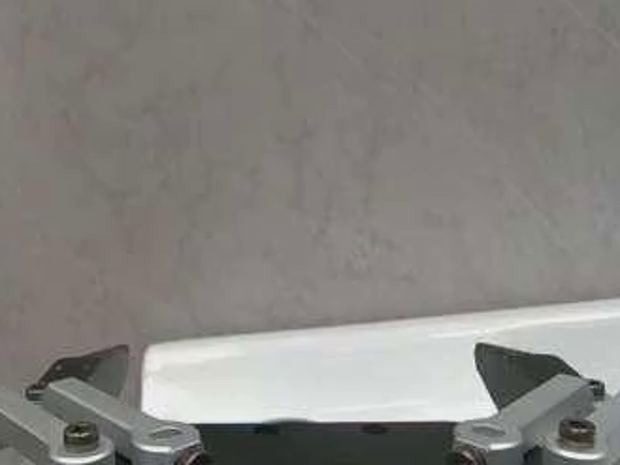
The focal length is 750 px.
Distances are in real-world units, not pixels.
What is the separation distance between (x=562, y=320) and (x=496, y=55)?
0.163m

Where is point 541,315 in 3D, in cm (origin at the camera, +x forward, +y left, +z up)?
(46.0, -13.9, -4.9)

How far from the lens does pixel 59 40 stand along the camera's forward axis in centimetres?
42.9

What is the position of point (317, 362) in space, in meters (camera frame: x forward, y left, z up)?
(0.455, -0.004, -0.078)

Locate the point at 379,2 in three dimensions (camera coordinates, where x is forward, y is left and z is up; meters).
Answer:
(0.431, -0.041, 0.135)

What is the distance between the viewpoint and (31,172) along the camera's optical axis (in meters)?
0.446

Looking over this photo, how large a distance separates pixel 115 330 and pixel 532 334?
0.257 meters

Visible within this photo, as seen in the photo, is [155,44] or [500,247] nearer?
[155,44]

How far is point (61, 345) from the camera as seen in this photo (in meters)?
0.473

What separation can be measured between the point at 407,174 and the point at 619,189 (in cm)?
12.9

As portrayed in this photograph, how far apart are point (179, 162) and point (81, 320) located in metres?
0.121

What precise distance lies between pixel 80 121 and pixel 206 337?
15.7 cm

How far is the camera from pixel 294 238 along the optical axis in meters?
0.462

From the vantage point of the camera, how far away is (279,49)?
43.5 centimetres

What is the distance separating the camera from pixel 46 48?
42.9cm

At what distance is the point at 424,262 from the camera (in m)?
0.468

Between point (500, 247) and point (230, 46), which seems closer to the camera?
point (230, 46)

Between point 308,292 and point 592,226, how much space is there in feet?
0.588

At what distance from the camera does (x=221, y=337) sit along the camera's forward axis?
47.1 cm

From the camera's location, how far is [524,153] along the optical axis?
17.90 inches
